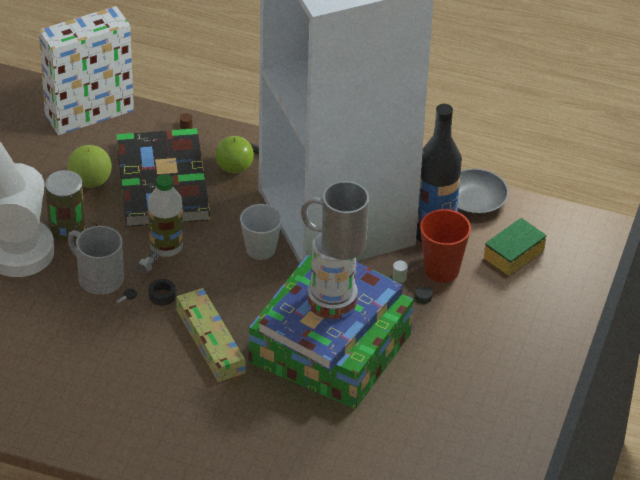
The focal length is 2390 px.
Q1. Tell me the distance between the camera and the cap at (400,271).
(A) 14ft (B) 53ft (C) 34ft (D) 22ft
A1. A

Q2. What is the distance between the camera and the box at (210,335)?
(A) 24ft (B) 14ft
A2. B

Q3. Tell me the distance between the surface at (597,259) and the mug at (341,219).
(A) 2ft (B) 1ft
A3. A

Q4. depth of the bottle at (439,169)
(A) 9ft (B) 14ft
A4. B

